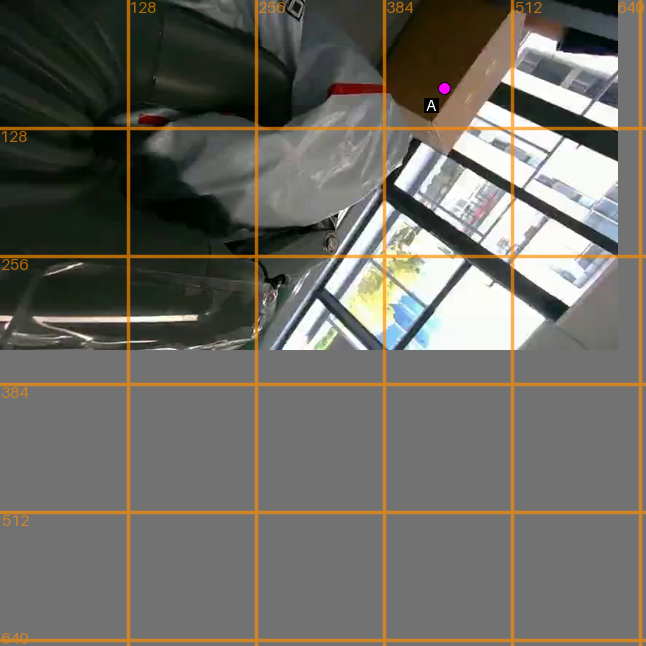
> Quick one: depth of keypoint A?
~41.9 cm
